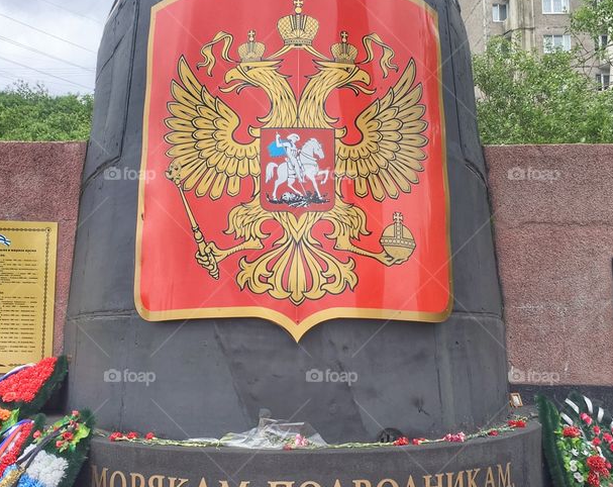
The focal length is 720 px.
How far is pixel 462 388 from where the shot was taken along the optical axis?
5.20m

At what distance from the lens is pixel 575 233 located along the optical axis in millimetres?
6757

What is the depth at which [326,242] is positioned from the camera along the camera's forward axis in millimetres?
4969

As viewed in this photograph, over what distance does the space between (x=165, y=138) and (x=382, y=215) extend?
1.70 metres

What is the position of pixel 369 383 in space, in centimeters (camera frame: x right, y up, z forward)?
(42, -95, 488)

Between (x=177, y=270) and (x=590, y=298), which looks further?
(x=590, y=298)

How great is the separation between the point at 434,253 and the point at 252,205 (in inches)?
53.9

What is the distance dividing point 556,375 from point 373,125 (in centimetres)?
305

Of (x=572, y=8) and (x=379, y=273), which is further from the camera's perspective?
(x=572, y=8)

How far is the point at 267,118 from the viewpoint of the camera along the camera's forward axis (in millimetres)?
5173

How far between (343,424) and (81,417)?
1838 mm

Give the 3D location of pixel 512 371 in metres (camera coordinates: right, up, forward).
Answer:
(1.87, -1.16, 6.55)

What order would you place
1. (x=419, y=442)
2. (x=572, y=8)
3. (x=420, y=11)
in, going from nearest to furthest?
(x=419, y=442) → (x=420, y=11) → (x=572, y=8)

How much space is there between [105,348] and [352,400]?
192cm

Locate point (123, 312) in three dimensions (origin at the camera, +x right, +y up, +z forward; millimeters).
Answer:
(-1341, -509, 5322)

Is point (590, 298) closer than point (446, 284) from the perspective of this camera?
No

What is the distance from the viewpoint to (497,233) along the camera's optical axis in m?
6.77

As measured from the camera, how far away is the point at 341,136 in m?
5.15

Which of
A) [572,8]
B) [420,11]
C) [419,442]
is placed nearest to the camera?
[419,442]

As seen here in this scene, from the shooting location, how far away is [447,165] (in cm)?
560

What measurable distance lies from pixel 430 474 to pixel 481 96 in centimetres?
1784

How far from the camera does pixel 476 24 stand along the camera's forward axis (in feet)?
134

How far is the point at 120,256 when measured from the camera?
5471 millimetres
